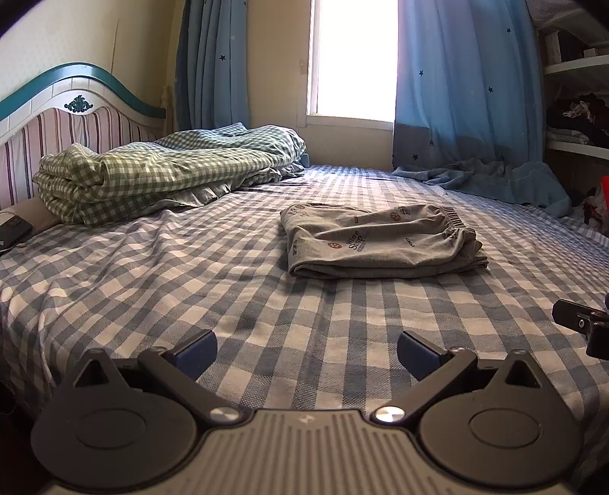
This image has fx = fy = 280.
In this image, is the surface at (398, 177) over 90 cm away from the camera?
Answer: yes
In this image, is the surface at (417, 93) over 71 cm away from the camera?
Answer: yes
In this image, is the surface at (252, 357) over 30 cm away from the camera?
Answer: no
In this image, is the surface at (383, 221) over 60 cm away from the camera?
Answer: no
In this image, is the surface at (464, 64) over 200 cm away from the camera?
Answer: no
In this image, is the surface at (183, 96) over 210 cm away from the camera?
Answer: no
